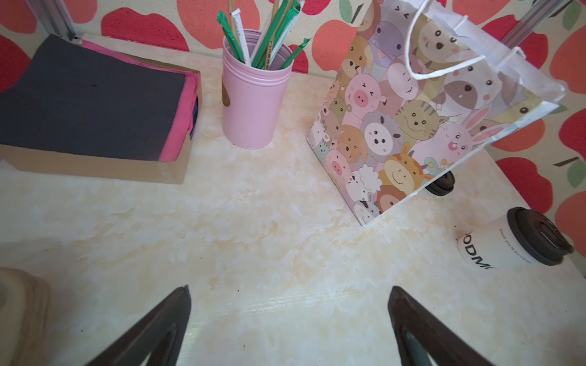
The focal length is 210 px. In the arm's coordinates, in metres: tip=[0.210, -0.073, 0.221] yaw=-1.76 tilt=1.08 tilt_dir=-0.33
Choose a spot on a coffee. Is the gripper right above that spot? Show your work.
Coffee: at (522, 239)
Where the gripper would land: (245, 318)
Offset right in the picture ≈ 0.410 m
Offset up in the picture ≈ 0.092 m
Picture right, in the arm's axes = (cos(yaw), sin(yaw)) = (cos(-1.76), sin(-1.76)) = (-0.188, -0.982)
Picture up, in the arm's axes = (-sin(yaw), cos(yaw)) = (0.982, -0.188)
Move = offset right * picture right + offset up * picture up = 0.410 * (-0.188, -0.982) + 0.092 * (0.982, -0.188) = (0.013, -0.420) m
Goal = tip + move = (0.210, -0.073) + (0.013, -0.420) = (0.223, -0.493) m
Distance to move = sqrt(0.013^2 + (-0.420)^2) = 0.420 m
Lined up (within 0.02 m)? 0.420 >= 0.02, so no
